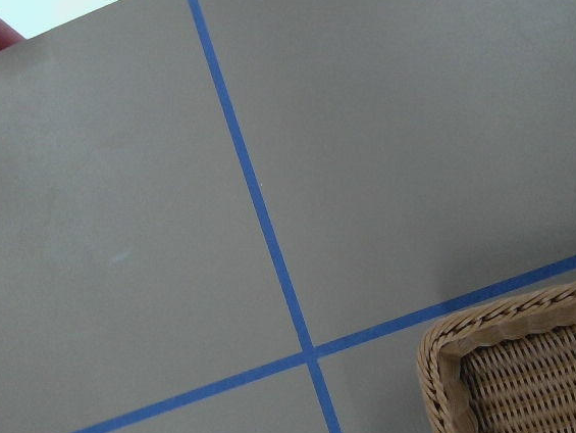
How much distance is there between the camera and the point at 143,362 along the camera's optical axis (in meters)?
0.439

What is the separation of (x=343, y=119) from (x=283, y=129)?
5.7 cm

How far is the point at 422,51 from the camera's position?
0.446 metres

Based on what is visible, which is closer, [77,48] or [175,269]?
[175,269]

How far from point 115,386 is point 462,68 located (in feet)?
1.429

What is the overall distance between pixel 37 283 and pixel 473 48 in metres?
0.476

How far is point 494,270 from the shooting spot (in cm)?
40.3

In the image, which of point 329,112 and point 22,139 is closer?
point 329,112

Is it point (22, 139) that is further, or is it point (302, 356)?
point (22, 139)

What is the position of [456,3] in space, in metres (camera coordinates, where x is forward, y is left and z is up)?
(0.449, -0.160, 0.202)

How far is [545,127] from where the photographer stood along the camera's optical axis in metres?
0.416

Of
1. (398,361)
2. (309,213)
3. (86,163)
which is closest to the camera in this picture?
(398,361)

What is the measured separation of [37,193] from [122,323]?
0.537 ft

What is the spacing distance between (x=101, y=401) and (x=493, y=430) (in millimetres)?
342

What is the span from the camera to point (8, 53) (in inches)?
20.51

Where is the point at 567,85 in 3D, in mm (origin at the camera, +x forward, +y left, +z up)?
(419, -250, 117)

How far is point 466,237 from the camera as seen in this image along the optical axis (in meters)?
0.411

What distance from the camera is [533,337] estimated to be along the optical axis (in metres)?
0.372

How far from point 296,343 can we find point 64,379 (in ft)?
0.734

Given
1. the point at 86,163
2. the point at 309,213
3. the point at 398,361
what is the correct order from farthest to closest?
the point at 86,163 → the point at 309,213 → the point at 398,361

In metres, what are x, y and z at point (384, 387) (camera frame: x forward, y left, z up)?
(0.401, -0.083, -0.146)

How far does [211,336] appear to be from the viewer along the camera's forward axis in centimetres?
43.3

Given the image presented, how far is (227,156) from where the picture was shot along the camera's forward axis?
460mm
